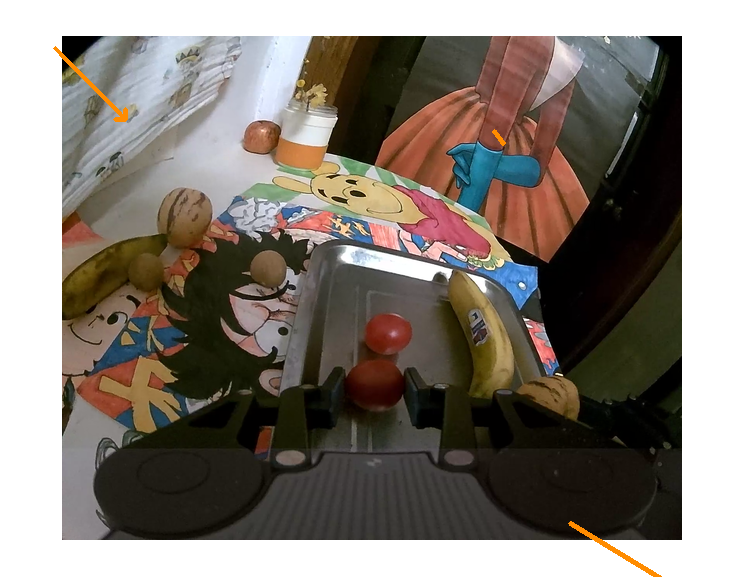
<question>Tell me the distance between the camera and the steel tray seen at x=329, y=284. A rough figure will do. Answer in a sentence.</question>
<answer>From the look of it, the steel tray seen at x=329, y=284 is 230 millimetres from the camera.</answer>
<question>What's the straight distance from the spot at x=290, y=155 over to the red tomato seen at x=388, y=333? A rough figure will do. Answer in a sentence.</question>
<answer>The 3D distance between the spot at x=290, y=155 and the red tomato seen at x=388, y=333 comes to 342 millimetres.</answer>
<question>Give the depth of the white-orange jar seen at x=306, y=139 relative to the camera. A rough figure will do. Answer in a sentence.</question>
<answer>The camera sees the white-orange jar seen at x=306, y=139 at a depth of 364 millimetres.</answer>
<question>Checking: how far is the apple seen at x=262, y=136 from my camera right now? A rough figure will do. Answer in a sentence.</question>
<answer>The camera is separated from the apple seen at x=262, y=136 by 385 millimetres.</answer>
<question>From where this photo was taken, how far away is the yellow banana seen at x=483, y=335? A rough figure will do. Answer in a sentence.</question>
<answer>The camera is separated from the yellow banana seen at x=483, y=335 by 207 millimetres.</answer>
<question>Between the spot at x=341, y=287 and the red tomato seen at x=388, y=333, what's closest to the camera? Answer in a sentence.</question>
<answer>Depth-wise, of the spot at x=341, y=287 and the red tomato seen at x=388, y=333, the nearer is the red tomato seen at x=388, y=333.</answer>
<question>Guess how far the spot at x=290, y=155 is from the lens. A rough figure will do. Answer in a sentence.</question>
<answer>The camera is separated from the spot at x=290, y=155 by 381 millimetres.</answer>
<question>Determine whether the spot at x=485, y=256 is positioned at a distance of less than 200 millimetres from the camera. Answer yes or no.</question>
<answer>No</answer>
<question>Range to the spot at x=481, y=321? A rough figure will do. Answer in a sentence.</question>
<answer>From the look of it, the spot at x=481, y=321 is 213 millimetres from the camera.</answer>
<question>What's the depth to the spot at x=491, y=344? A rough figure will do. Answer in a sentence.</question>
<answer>The depth of the spot at x=491, y=344 is 196 millimetres.</answer>
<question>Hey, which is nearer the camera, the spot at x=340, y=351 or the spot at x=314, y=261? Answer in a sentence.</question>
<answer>Of the spot at x=314, y=261 and the spot at x=340, y=351, the one nearer the lens is the spot at x=340, y=351.</answer>
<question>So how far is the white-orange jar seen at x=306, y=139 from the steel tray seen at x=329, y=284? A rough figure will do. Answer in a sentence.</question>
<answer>In the real scene, the white-orange jar seen at x=306, y=139 and the steel tray seen at x=329, y=284 are separated by 271 millimetres, point to point.</answer>
